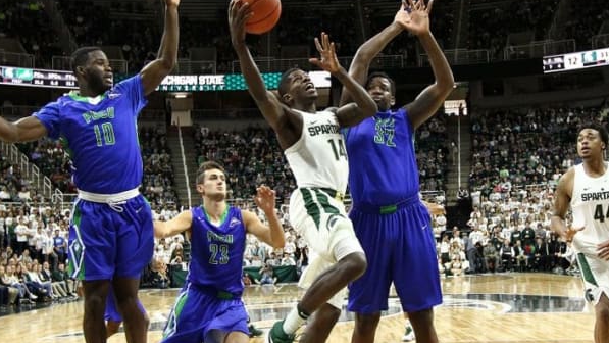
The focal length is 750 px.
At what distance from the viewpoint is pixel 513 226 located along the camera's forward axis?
23241 millimetres

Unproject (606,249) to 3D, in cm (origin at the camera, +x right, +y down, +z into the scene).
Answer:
(235, 61, 586)

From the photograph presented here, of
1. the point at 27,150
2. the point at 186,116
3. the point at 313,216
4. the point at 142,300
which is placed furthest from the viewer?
the point at 186,116

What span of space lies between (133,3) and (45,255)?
824 inches

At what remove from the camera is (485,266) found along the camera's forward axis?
75.5 ft

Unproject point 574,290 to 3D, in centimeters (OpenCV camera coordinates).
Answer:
(550, 242, 1532)

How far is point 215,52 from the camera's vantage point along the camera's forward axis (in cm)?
3633

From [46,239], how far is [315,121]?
641 inches

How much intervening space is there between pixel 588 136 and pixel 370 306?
2480mm

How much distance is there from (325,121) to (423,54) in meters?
29.9

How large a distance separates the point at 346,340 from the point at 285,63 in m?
25.9

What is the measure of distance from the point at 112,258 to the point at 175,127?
101 ft

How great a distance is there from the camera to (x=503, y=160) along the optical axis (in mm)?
30586

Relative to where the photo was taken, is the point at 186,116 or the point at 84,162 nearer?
the point at 84,162

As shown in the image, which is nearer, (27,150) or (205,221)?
(205,221)

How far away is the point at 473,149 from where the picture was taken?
32830mm

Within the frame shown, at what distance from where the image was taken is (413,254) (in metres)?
5.03

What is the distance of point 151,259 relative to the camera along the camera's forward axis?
550 cm

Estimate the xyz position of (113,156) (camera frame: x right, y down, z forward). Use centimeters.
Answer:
(-126, -10, 492)

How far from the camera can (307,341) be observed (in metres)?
4.97

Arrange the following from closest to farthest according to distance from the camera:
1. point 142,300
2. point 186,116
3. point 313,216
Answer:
point 313,216
point 142,300
point 186,116

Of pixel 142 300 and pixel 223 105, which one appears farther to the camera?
pixel 223 105

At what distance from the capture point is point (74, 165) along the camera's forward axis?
4912 mm
